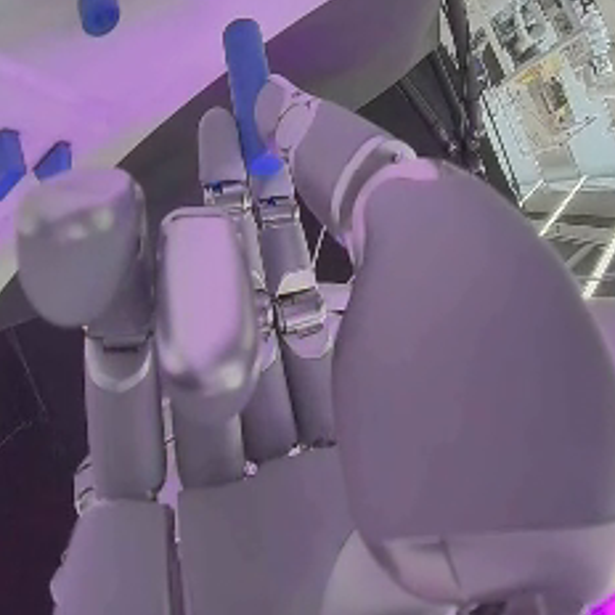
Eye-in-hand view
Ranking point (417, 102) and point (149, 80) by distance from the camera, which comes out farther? Point (417, 102).
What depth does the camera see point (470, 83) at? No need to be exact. 535 mm.
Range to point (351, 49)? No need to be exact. 325 mm.
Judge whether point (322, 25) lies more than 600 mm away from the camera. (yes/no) No.
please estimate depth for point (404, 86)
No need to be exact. 604 mm.
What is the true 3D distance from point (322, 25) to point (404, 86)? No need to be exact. 429 mm.
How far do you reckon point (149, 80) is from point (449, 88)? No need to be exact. 641 mm.
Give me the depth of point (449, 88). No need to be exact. 629 mm.
